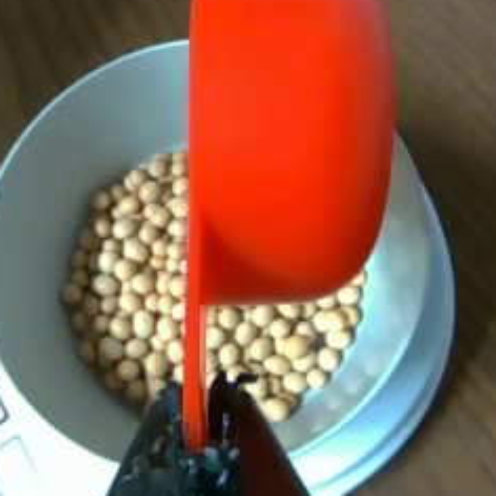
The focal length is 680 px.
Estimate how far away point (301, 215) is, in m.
0.095
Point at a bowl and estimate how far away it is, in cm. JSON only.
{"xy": [112, 120], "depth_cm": 21.1}
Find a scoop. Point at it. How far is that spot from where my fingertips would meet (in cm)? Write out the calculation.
Where the fingertips would meet: at (181, 458), depth ≈ 9.5 cm
Scoop: at (288, 32), depth ≈ 9.5 cm
Ahead = object depth - fingertip depth = 9.5 - 9.5 = 0.0 cm
Right of the fingertips ≈ 1.5 cm
Down from the fingertips ≈ -5.9 cm
Straight-line distance = √(ahead² + right² + down²) = √(0.0² + 1.5² + (-5.9)²) = 6.1 cm
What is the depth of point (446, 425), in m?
0.227
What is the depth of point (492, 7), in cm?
27.8
